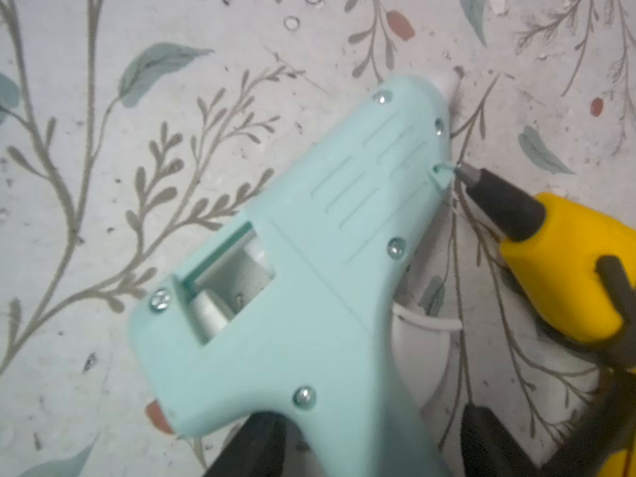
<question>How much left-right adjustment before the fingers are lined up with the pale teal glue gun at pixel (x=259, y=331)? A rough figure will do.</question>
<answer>1 in left</answer>
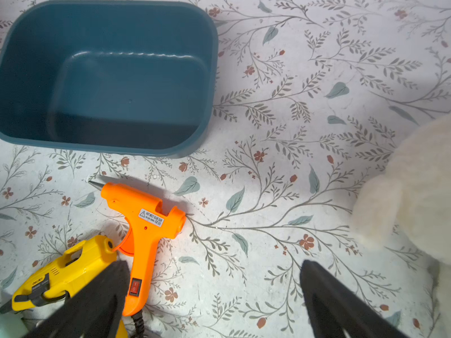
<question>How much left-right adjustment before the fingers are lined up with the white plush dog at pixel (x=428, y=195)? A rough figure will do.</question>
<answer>7 in right</answer>
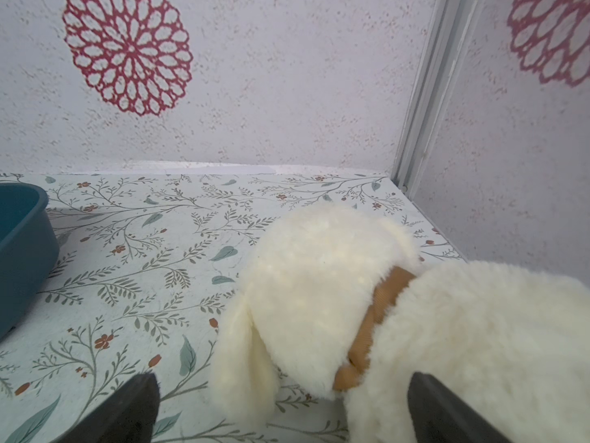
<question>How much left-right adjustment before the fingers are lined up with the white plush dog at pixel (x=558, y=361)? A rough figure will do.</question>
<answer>4 in right</answer>
